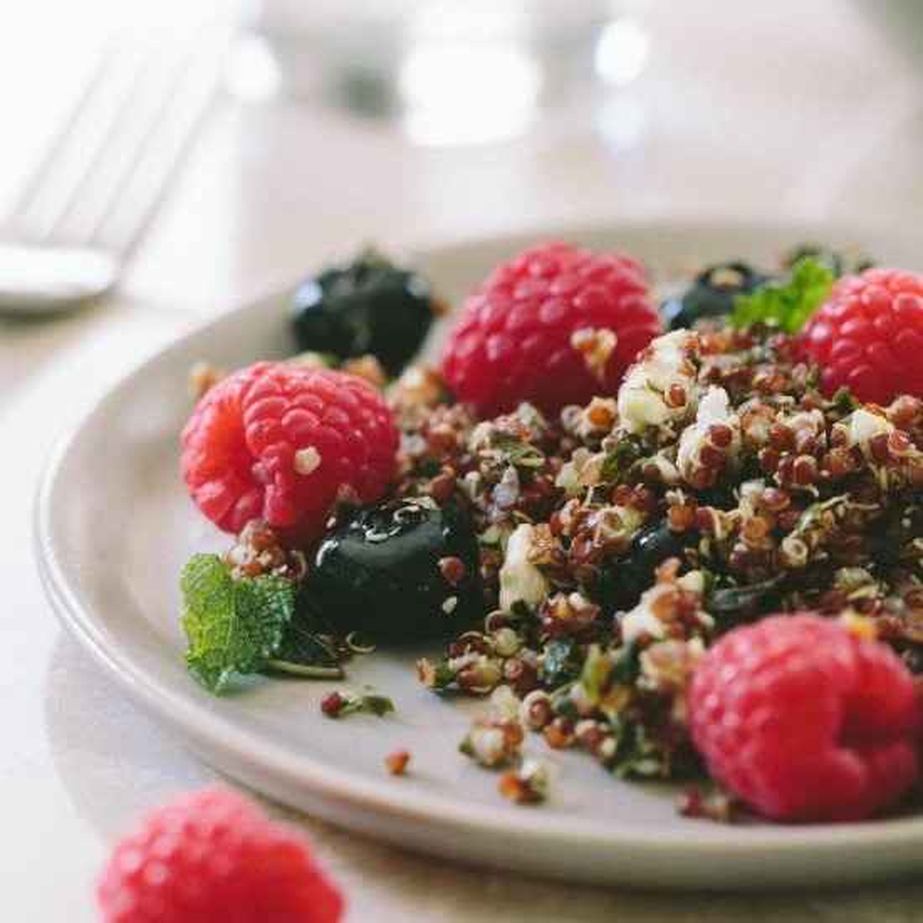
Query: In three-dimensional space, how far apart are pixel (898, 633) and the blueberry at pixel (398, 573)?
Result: around 1.9 inches
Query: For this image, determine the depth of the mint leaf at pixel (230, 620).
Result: around 9.7 inches
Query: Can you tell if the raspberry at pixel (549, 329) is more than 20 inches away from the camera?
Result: no
